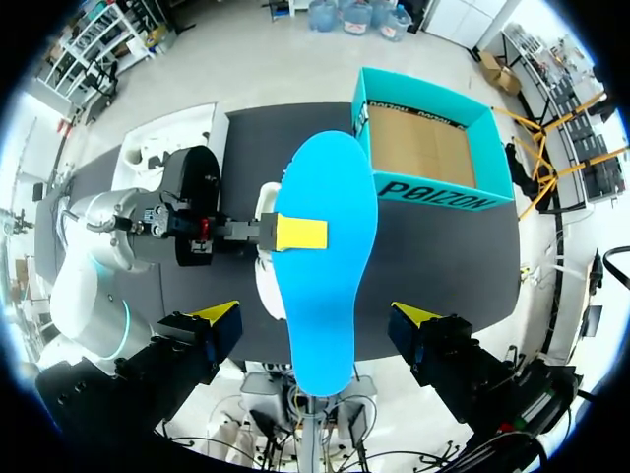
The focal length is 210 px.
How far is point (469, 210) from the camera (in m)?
0.492
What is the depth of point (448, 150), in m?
0.499
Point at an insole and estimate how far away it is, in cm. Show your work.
Pixel: (329, 181)
Opposite edges: (272, 260), (366, 266)
Apparent span = √((366 - 272)² + (266 - 260)²) = 94 px
Actual span ≈ 7.6 cm
Distance = focal length · actual span / apparent span = 210 · 7.6 / 94 = 17.0 cm
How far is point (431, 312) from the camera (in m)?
0.472
